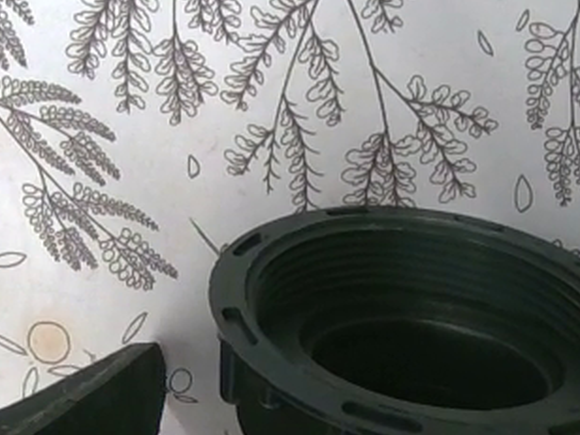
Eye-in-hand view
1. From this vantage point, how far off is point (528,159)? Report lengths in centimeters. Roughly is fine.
about 14 centimeters
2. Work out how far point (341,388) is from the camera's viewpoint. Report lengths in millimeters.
about 95 millimeters
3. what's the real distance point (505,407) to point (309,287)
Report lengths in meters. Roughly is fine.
about 0.04 meters
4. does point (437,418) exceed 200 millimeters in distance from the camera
no
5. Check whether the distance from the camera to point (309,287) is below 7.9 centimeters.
no
